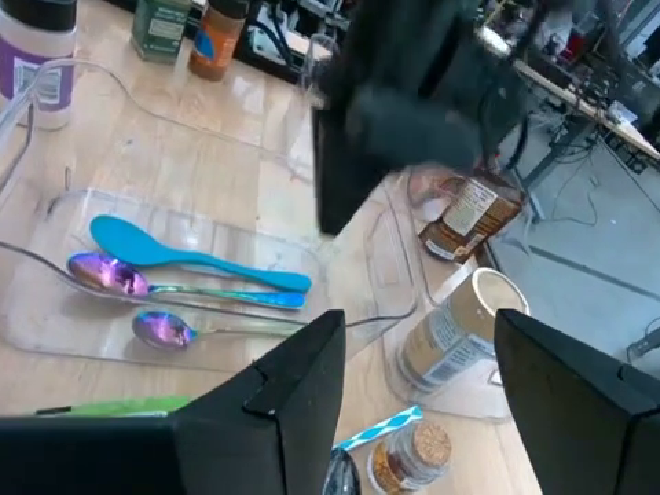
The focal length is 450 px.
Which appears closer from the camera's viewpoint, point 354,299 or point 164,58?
point 354,299

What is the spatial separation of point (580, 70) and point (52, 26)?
10.131 feet

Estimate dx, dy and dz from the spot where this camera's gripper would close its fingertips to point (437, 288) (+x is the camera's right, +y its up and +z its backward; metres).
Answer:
(0.104, -0.028, -0.395)

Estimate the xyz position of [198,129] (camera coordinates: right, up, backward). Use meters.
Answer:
(-0.140, 0.127, -0.496)

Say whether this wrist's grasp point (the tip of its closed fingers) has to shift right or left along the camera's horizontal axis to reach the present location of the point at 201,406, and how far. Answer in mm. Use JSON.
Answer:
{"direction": "left", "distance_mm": 40}

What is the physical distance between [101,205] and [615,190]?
5002 mm

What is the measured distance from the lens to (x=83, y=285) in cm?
31.9

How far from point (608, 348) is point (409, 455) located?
2.52 metres

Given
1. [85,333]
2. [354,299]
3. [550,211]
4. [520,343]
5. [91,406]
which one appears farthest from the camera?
[550,211]

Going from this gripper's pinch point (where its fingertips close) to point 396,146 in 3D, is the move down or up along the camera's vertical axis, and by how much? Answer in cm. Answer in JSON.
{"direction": "up", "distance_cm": 6.0}

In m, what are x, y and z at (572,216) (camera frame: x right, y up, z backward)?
(1.940, 0.247, -3.346)

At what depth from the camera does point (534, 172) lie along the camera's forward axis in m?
3.10

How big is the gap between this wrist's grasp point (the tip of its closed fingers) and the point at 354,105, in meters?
0.11

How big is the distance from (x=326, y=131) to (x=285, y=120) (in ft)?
1.21

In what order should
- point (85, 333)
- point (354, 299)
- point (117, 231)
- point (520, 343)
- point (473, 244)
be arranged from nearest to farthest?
point (520, 343) → point (85, 333) → point (117, 231) → point (354, 299) → point (473, 244)

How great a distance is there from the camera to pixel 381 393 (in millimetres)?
370

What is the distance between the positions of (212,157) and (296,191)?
0.09 meters

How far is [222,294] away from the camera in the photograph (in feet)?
1.20

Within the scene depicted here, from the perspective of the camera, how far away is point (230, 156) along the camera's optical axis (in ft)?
1.61

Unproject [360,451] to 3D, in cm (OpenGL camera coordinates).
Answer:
(2.4, -15.1, -32.5)

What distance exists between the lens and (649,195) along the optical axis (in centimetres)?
474.7

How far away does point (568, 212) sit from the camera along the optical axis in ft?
11.04

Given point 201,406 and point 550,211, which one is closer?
point 201,406

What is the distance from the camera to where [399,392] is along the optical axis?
0.38 meters

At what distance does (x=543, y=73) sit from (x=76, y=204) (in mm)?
2529

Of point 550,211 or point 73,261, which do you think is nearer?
point 73,261

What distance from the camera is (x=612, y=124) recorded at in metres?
2.42
